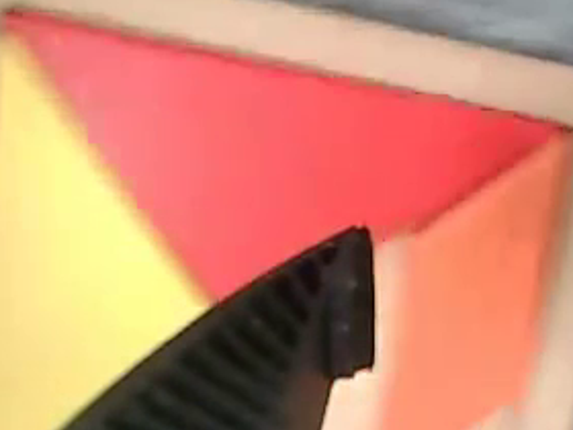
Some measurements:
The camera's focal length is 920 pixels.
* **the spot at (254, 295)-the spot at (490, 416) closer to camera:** The spot at (254, 295)
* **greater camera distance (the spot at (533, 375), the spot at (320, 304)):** The spot at (533, 375)
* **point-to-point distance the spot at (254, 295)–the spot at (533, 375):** 7.6 cm
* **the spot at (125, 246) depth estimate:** 17.0 cm
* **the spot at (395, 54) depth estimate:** 15.7 cm
